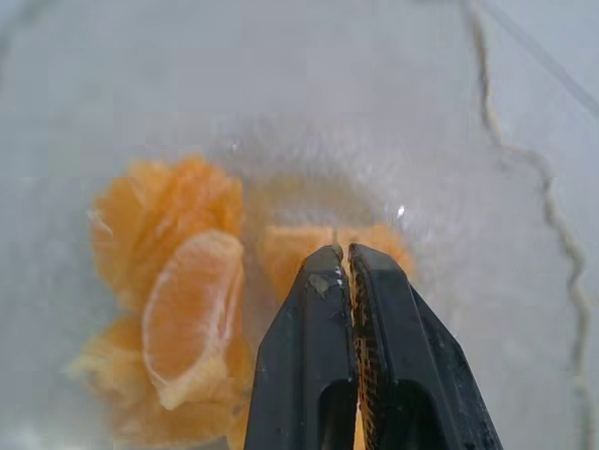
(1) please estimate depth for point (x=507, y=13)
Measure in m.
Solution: 0.217 m
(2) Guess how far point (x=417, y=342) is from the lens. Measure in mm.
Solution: 65 mm
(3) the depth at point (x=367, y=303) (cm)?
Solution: 7.4 cm
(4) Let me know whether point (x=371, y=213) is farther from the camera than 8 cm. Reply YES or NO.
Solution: YES
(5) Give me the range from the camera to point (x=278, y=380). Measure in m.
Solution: 0.061 m
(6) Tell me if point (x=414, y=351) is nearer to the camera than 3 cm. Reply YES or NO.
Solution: NO
